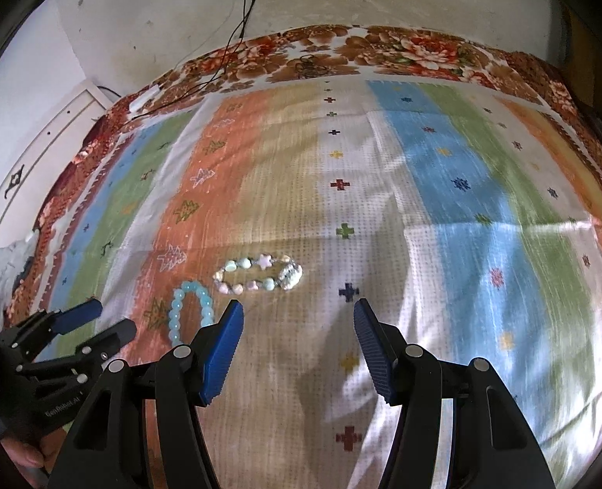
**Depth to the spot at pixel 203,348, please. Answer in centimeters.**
Looking through the camera, the spot at pixel 203,348 is about 7.7 centimeters away.

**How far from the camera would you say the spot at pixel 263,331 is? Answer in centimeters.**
From where the picture was taken, the spot at pixel 263,331 is about 18.2 centimeters away.

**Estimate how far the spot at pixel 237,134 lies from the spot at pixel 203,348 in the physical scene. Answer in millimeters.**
The distance from the spot at pixel 203,348 to the spot at pixel 237,134 is 361 millimeters.

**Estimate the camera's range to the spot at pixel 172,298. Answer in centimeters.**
The camera is separated from the spot at pixel 172,298 by 21.4 centimeters.

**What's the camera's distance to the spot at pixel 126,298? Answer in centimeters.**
From the lens, the spot at pixel 126,298 is about 22.0 centimeters away.

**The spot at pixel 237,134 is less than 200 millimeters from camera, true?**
no

